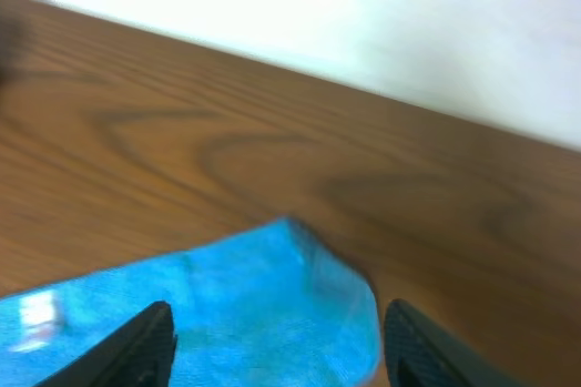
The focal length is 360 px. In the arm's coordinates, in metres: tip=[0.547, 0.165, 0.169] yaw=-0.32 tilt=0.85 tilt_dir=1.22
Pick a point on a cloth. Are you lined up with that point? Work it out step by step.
Cloth: at (273, 305)
Spot straight below the gripper: (266, 347)
Gap right in the image ≈ 0.004 m
Gap up in the image ≈ 0.028 m
Image right, in the arm's axes = (cos(yaw), sin(yaw)) = (cos(-0.32), sin(-0.32)) = (0.949, -0.315)
Image up, in the arm's axes = (-sin(yaw), cos(yaw)) = (0.315, 0.949)
Move = gap right × image right + gap up × image up = 0.004 × (0.949, -0.315) + 0.028 × (0.315, 0.949) = (0.013, 0.025) m
Goal = tip + move = (0.547, 0.165) + (0.013, 0.025) = (0.560, 0.190) m
Distance to move = √(0.013² + 0.025²) = 0.028 m
Lined up (within 0.02 m)? 0.028 ≥ 0.02, so no
